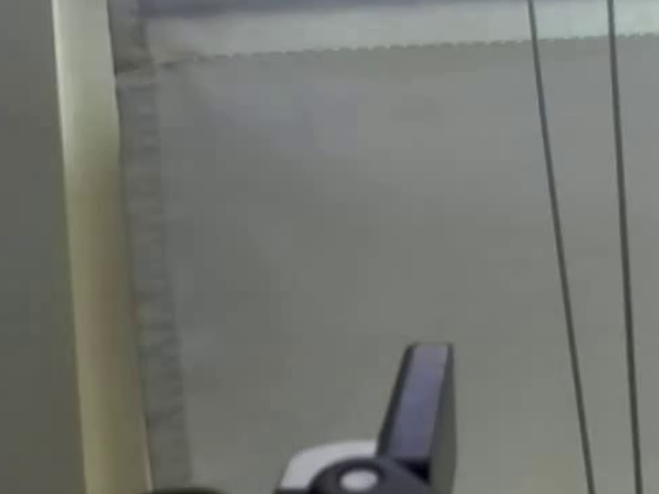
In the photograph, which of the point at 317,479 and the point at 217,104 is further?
the point at 217,104

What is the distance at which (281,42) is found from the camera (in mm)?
286

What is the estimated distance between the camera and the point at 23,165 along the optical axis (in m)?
0.274

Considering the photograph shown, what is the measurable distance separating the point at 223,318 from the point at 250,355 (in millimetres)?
12

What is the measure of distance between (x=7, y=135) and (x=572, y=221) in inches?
5.79

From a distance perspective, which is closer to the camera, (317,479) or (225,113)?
(317,479)

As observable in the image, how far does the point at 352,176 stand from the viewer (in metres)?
0.277

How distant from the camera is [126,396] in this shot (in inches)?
10.59

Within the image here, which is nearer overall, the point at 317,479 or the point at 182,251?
the point at 317,479

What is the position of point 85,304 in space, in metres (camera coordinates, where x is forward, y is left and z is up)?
(0.271, 0.060, -0.015)

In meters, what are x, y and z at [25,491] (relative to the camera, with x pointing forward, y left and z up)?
(0.259, 0.071, -0.059)

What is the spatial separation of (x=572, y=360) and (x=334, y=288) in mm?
66

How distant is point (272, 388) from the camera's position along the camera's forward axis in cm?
26.6

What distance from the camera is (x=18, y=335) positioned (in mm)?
266

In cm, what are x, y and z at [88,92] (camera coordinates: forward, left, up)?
(28.4, 6.2, 4.1)

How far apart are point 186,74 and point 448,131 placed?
0.072 meters

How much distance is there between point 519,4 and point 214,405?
13.8 centimetres

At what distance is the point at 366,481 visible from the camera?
0.381 ft

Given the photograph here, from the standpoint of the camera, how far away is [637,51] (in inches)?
11.06

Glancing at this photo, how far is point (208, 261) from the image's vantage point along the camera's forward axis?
274 millimetres

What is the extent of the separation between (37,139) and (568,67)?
0.142 meters
